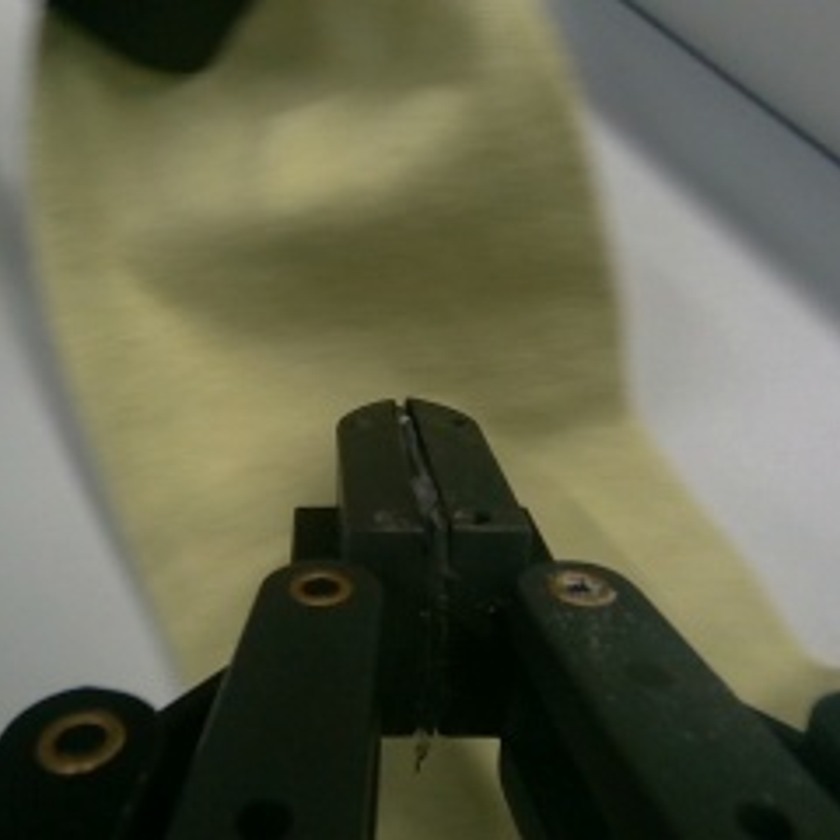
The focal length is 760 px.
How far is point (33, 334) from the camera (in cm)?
13.9
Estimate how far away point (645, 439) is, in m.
0.11
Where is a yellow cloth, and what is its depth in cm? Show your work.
Pixel: (323, 246)
Edge pixels: (117, 499), (606, 289)
Size in pixels = √((606 - 117)² + (499 - 289)²) = 532 px
Actual size ≈ 8.1 cm
Distance = focal length × actual size / size in pixels = 760 × 8.1 / 532 = 11.6 cm
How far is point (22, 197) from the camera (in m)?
0.15
